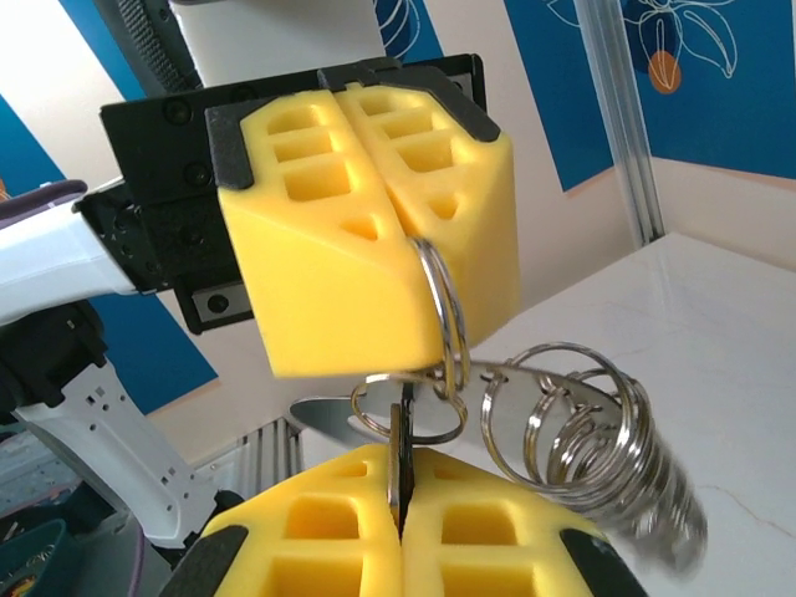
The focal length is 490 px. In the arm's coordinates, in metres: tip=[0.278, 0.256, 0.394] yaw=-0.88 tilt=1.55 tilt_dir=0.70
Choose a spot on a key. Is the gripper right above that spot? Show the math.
Key: pixel (398, 450)
Where the gripper would land: (402, 473)
Offset right in the image ≈ 0.005 m
Offset up in the image ≈ -0.008 m (measured parallel to the ground, though from here the point appears above the landing spot)
Image right, in the arm's axes = (cos(yaw), sin(yaw)) = (cos(-0.88), sin(-0.88)) = (0.637, -0.771)
Image up, in the arm's axes = (-sin(yaw), cos(yaw)) = (0.771, 0.637)
Move = offset right × image right + offset up × image up = 0.005 × (0.637, -0.771) + (-0.008) × (0.771, 0.637) = (-0.003, -0.009) m
New position = tip + move = (0.278, 0.256) + (-0.003, -0.009) = (0.275, 0.247) m
Length of the move = √((-0.003)² + (-0.009)²) = 0.009 m
Lined up (within 0.02 m)? 0.009 < 0.02, so yes
